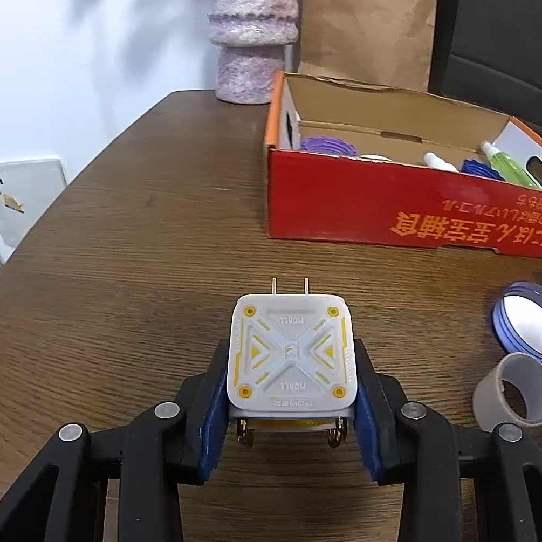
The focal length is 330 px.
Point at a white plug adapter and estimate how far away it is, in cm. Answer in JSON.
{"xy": [292, 351], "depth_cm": 9.8}
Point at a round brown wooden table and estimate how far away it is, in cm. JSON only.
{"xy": [119, 221], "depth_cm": 24.0}
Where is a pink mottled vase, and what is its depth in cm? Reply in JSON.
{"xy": [252, 22], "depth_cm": 35.2}
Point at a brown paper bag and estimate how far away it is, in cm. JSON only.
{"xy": [368, 11], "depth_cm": 37.4}
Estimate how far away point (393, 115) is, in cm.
37.8
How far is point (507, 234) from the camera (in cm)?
22.4
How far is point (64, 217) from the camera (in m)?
0.241
